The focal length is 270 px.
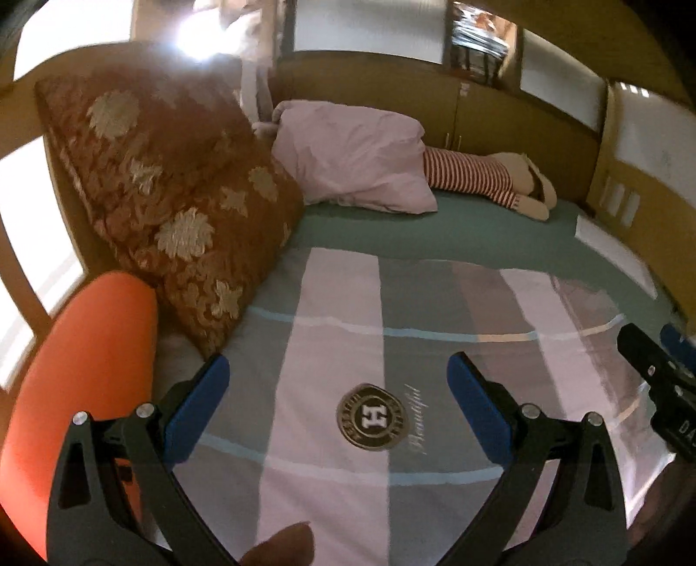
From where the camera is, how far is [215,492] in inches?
7.19

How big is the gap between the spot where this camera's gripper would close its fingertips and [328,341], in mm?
224

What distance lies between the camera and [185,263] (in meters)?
0.29

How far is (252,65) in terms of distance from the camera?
2.198ft

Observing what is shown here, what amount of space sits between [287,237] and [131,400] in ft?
1.22

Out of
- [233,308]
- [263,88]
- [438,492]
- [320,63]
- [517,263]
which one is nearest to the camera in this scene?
[438,492]

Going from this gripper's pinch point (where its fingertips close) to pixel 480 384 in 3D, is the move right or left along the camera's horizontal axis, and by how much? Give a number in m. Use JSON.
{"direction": "right", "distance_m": 0.052}

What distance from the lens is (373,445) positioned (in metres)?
0.24

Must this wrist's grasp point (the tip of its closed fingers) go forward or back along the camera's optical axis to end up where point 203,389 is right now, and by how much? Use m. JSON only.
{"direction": "back", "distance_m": 0.047}

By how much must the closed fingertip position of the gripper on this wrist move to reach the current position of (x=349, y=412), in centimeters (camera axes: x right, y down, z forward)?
(1.4, 11.2, 14.2)

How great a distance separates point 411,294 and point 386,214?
301 mm

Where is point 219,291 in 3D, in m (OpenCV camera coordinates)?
(-0.148, 0.014, 0.314)

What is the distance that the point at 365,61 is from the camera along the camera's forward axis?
86.9cm

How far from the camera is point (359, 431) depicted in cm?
25.5

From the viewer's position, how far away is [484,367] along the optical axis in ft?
1.05

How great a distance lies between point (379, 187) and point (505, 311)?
16.90 inches

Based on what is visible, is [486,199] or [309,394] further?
[486,199]

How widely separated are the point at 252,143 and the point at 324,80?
2.561 feet

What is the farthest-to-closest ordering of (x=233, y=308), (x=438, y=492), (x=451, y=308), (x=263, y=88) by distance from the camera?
(x=263, y=88) → (x=451, y=308) → (x=233, y=308) → (x=438, y=492)

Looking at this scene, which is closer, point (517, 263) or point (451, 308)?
point (451, 308)

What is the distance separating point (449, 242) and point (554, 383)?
0.39 metres

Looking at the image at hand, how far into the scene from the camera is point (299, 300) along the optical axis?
16.01 inches

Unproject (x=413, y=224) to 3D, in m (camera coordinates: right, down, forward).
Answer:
(0.187, -0.140, 0.634)

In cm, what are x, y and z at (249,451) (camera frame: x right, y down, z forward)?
(-9.1, 17.7, 22.6)

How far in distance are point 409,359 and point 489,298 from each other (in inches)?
8.59

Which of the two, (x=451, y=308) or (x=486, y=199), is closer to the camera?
(x=451, y=308)

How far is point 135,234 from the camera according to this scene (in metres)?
0.26
